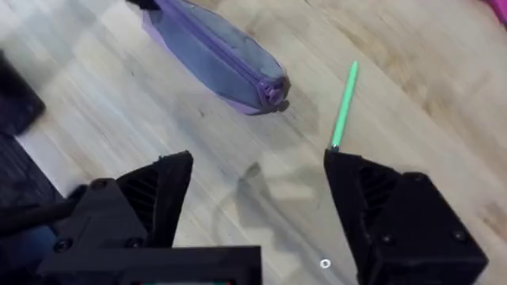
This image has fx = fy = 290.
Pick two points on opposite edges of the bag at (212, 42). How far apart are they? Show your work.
True size: about 7.9 cm
Edges: (188, 70), (230, 23)
Size in the image = sqrt((230 - 188)^2 + (70 - 23)^2) = 63 px
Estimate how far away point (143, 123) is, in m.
0.418
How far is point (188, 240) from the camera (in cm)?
40.0
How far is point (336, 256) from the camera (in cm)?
37.2
